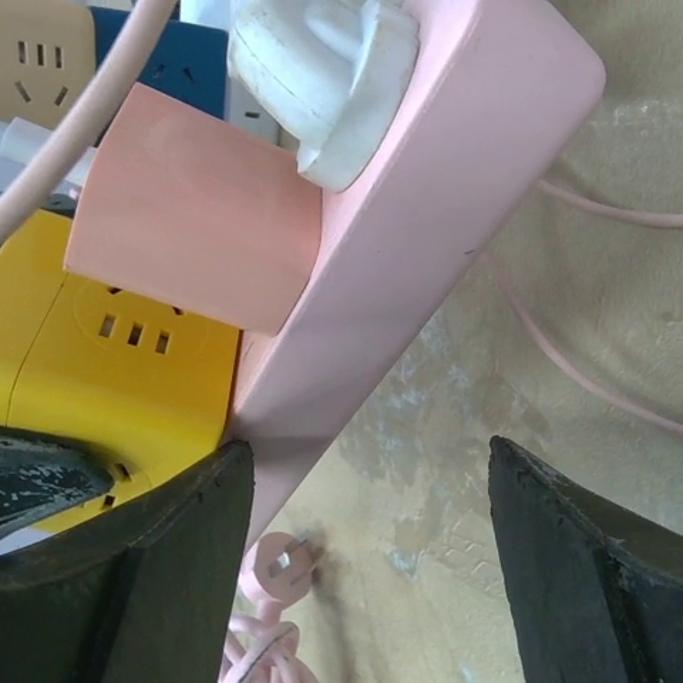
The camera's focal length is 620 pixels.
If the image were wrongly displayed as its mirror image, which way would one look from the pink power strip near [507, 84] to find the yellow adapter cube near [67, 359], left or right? Right.
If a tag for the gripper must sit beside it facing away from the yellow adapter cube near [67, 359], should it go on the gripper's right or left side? Right.
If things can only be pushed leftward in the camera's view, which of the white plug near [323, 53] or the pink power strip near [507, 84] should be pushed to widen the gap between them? The white plug.
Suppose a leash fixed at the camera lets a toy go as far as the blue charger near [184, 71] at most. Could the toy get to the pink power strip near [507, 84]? Yes.
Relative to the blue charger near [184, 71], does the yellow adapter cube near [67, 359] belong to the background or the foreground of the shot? The foreground.
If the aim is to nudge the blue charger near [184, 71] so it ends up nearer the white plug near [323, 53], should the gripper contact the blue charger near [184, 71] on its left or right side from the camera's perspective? Left.
